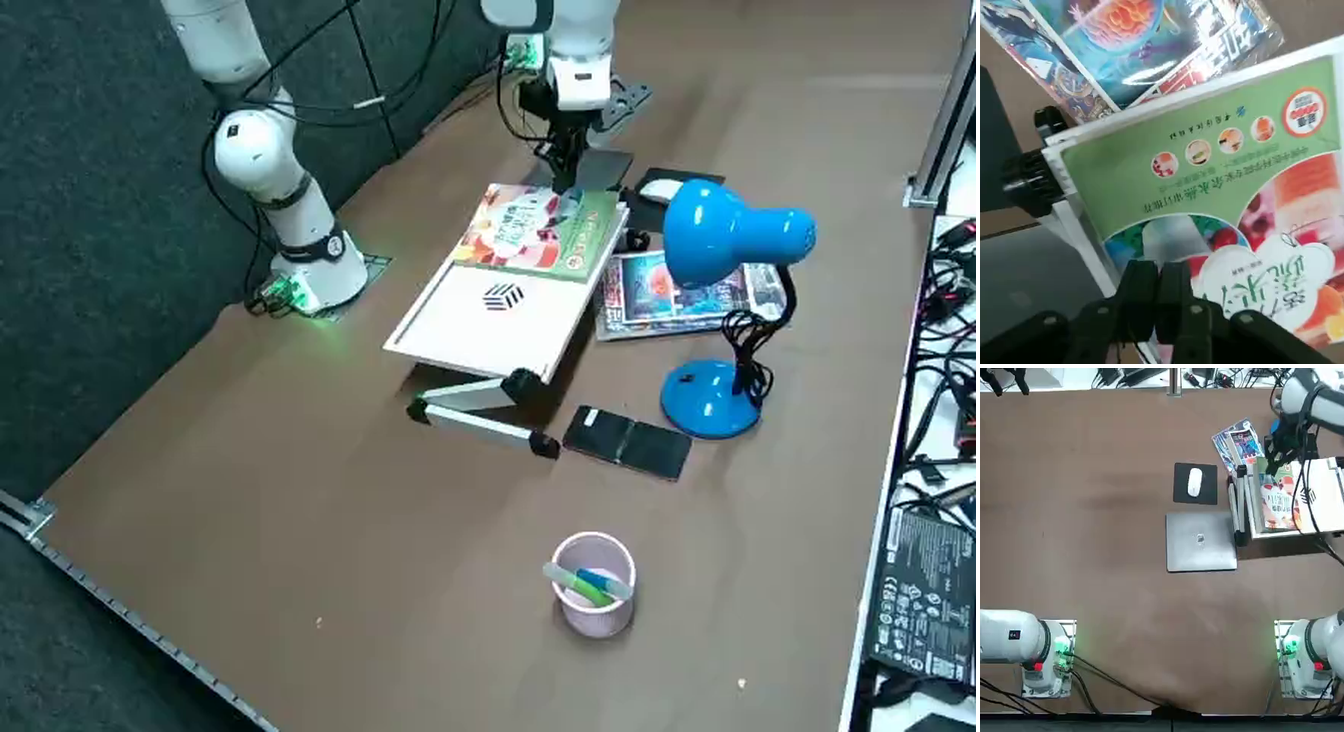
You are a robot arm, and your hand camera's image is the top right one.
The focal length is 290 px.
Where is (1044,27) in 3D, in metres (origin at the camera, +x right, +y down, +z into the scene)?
(-0.099, -0.131, 0.253)

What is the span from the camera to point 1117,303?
0.106m

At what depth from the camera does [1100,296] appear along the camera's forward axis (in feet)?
1.368

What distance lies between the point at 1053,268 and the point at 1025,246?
1.85 inches

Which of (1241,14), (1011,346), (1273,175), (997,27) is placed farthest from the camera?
(997,27)

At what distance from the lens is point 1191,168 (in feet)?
0.629

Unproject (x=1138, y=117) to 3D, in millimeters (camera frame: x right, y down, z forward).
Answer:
(-15, -42, 195)

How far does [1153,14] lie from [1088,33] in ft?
0.200

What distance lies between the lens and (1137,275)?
0.421 feet

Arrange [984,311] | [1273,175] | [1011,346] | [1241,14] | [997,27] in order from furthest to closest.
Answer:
1. [984,311]
2. [997,27]
3. [1241,14]
4. [1273,175]
5. [1011,346]

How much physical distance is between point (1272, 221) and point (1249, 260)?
34 millimetres

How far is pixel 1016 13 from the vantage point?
11.31 inches

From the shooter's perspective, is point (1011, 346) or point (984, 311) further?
point (984, 311)

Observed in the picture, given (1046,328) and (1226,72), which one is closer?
(1046,328)

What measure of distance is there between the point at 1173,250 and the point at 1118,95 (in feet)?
0.513

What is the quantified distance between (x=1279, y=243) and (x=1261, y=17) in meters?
0.210

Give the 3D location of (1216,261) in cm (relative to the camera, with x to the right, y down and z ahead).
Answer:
(4.0, 5.8, 21.2)

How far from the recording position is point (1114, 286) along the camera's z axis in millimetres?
250

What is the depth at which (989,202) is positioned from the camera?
37.6 cm

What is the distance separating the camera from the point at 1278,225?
20.7 centimetres

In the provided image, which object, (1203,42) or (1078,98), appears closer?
(1203,42)

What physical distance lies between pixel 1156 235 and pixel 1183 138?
69 millimetres

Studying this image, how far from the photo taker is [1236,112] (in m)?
0.182
